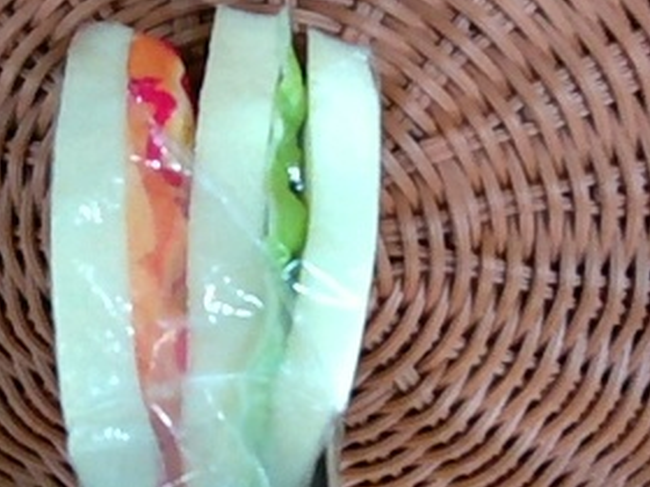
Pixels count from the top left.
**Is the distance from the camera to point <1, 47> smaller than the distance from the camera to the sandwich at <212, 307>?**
No

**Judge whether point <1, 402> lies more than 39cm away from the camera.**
No

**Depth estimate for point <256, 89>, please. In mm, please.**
About 144mm.

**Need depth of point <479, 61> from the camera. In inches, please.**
Somewhere near 6.8in.

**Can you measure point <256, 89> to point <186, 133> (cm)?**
~1.4cm

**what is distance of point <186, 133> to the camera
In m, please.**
0.140m or so.

